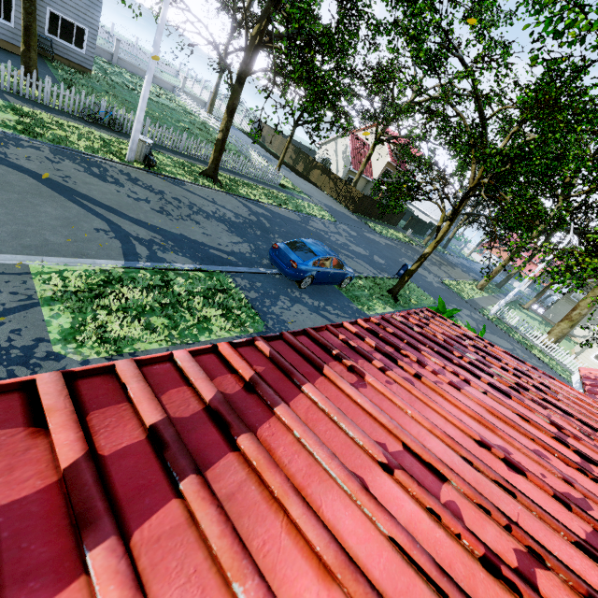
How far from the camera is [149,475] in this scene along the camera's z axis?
0.87 meters

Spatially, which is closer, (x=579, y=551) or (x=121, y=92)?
(x=579, y=551)

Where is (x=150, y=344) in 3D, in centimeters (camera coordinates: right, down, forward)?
(-289, 89, 584)

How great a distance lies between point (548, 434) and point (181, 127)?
85.3 feet

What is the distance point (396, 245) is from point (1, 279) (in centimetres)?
2951

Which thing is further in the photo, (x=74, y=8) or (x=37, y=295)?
(x=74, y=8)

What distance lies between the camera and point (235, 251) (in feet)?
36.4

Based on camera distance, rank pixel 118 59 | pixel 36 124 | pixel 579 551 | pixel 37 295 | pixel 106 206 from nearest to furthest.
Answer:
pixel 579 551 → pixel 37 295 → pixel 106 206 → pixel 36 124 → pixel 118 59

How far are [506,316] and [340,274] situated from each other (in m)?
24.6

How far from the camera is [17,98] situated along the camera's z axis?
38.7 ft

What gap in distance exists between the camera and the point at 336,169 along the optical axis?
1479 inches

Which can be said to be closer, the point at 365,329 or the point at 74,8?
the point at 365,329

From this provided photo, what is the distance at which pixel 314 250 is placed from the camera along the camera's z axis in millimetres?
11172

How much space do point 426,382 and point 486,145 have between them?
1318 centimetres

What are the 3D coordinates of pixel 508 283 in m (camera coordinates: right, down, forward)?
(44.79, -3.29, 63.84)

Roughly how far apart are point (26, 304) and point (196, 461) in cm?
619

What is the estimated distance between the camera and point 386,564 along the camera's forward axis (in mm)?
879

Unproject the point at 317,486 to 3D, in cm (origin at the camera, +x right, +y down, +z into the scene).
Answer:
(6, 65, 103)

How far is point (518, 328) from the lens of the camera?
86.1ft

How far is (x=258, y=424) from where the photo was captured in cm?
119

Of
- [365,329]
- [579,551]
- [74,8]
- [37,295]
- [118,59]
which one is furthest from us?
[118,59]

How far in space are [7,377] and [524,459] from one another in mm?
5891

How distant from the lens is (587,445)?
6.64ft
